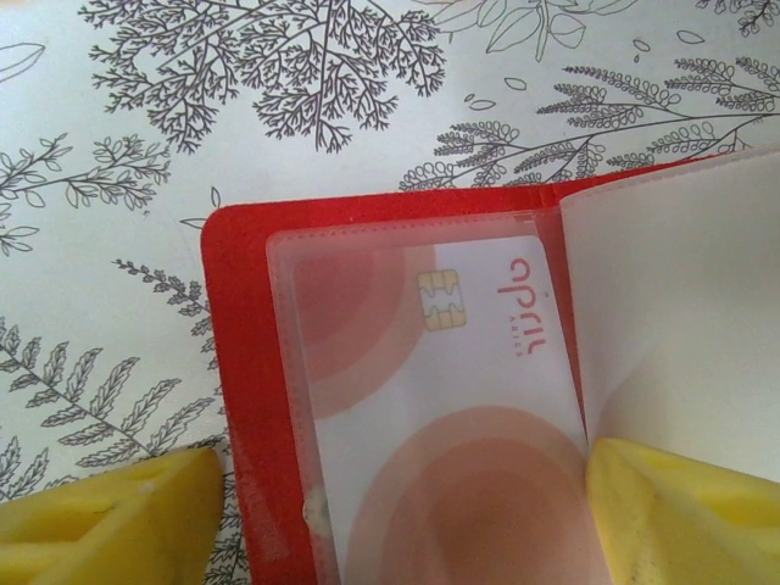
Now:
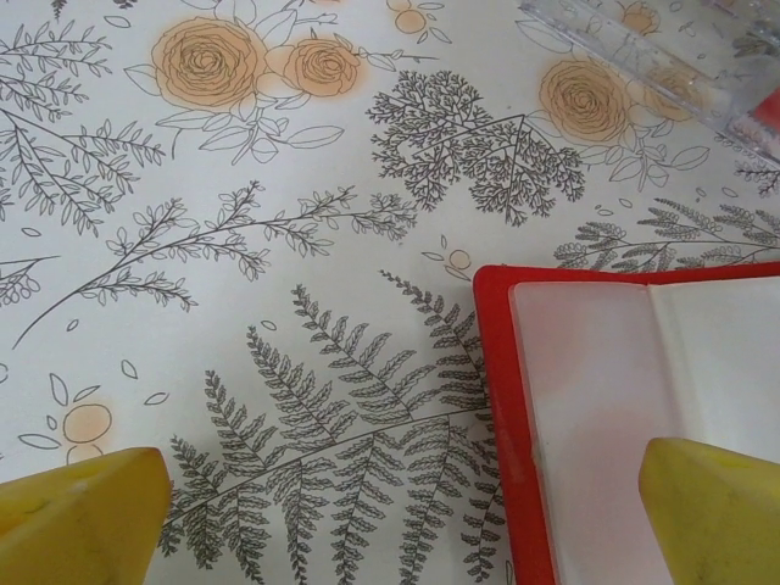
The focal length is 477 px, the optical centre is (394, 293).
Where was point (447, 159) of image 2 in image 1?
[216, 64]
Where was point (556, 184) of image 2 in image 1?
[397, 73]
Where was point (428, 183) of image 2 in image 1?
[186, 108]
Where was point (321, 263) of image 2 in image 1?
[19, 265]
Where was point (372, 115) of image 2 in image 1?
[89, 15]
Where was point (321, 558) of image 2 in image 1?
out of view
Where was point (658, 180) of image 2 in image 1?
[569, 38]
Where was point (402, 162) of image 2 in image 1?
[143, 82]
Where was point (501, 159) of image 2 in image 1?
[304, 48]
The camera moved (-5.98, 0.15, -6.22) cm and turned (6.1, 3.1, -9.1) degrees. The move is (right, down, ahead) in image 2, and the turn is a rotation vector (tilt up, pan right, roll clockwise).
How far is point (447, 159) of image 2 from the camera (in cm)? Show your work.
Match in image 1: (216, 64)
Lens distortion: small
Without the rotation = (216, 64) rotated by (-6.1, -3.1, 9.1) degrees = (229, 94)
Shift in x = 229 - 447 = -218 px
Pixels from centre = 229 - 394 = -165 px
Depth = (focal length * move right - pixels from centre * move ahead) / shift = (477 * (-5.98) - (-165) * (-6.22)) / (-218) = (-2852.46 - 1026.3) / (-218) = -3878.76 / (-218) = 17.8 cm
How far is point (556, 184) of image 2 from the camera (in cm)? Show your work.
Match in image 1: (397, 73)
Lens distortion: small
Without the rotation = (397, 73) rotated by (-6.1, -3.1, 9.1) degrees = (401, 133)
Shift in x = 401 - 556 = -155 px
Pixels from centre = 401 - 394 = 7 px
Depth = (focal length * move right - pixels from centre * move ahead) / shift = (477 * (-5.98) - 7 * (-6.22)) / (-155) = (-2852.46 - (-43.54)) / (-155) = -2808.92 / (-155) = 18.1 cm
